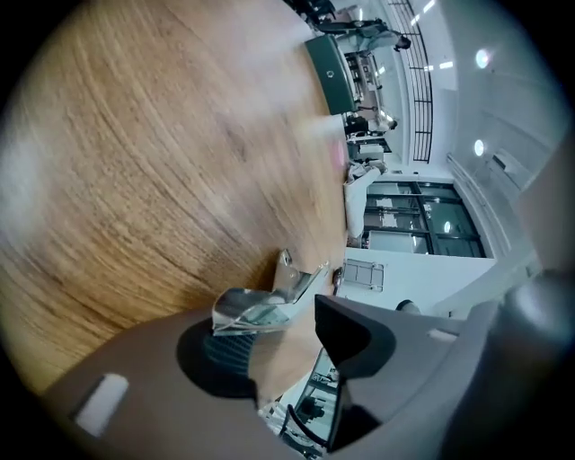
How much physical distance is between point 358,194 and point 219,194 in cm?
56.5

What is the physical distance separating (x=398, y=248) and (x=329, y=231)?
395.6cm

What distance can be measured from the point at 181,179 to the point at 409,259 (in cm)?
372.3

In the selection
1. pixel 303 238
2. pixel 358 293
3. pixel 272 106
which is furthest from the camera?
pixel 358 293

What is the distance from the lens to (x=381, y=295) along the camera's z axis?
226.2 cm

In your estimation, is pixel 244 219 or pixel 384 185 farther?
pixel 384 185

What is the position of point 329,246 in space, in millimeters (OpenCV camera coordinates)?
(111, 44, 345)

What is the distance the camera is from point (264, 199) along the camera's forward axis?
121 mm

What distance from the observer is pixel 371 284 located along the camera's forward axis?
244.3cm

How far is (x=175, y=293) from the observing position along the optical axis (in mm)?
58

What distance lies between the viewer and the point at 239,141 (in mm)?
89

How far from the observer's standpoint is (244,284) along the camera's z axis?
10.5 centimetres

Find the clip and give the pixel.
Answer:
(261, 307)

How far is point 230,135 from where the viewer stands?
0.08m

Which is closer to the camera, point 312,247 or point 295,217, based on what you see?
point 295,217

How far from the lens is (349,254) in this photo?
3.10 metres

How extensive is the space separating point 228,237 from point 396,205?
5.21 metres

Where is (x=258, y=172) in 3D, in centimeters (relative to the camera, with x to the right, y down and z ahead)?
(-2.5, -5.0, 11.1)
